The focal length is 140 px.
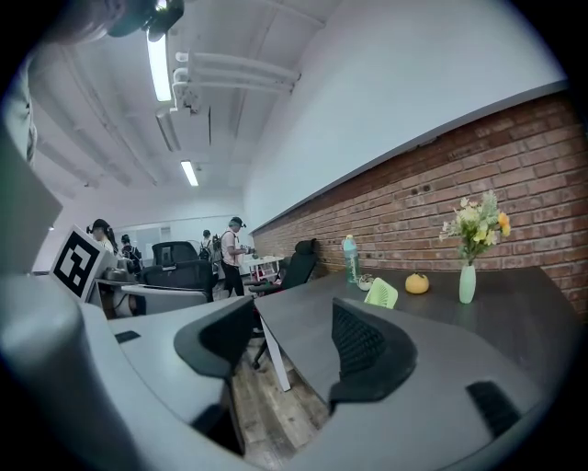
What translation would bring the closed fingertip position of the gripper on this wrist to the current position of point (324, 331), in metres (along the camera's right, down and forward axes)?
(0.107, 0.264, 0.276)

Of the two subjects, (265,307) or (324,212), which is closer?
(265,307)

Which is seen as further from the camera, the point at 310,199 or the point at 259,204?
the point at 259,204

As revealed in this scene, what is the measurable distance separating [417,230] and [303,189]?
40.83 inches

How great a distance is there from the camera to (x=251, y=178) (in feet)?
10.743

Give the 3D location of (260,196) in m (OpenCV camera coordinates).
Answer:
(-0.666, -0.731, 2.717)

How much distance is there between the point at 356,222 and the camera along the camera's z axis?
1.020 meters

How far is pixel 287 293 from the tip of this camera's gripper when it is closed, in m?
0.722

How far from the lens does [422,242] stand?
61.1 cm

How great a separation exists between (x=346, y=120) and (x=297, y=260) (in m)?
1.377

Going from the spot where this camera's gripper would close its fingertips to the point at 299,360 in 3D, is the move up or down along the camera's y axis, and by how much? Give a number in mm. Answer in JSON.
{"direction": "down", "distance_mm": 273}

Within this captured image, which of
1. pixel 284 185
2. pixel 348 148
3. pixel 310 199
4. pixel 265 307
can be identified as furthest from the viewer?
pixel 284 185

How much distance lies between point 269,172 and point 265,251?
6.519 ft

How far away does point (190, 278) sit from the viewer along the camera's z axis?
0.780 m

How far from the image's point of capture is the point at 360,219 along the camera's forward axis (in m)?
0.980

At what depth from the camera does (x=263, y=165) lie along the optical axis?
2.366m

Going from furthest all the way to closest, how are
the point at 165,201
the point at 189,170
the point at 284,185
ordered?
the point at 165,201 → the point at 189,170 → the point at 284,185

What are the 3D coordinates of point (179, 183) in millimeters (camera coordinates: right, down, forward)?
(-3785, -1629, 3712)

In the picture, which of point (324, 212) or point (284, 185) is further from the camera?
point (284, 185)

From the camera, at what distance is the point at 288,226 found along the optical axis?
210.6 centimetres

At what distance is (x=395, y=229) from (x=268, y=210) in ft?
6.475

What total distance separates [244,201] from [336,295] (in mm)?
4297

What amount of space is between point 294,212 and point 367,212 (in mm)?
1089

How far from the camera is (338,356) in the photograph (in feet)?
0.883

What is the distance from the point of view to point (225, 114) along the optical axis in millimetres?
1738

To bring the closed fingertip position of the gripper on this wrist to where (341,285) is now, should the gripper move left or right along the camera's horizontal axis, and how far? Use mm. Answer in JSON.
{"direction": "right", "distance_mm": 281}

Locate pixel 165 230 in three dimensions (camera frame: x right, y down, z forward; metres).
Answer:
(-4.162, -0.065, 3.584)
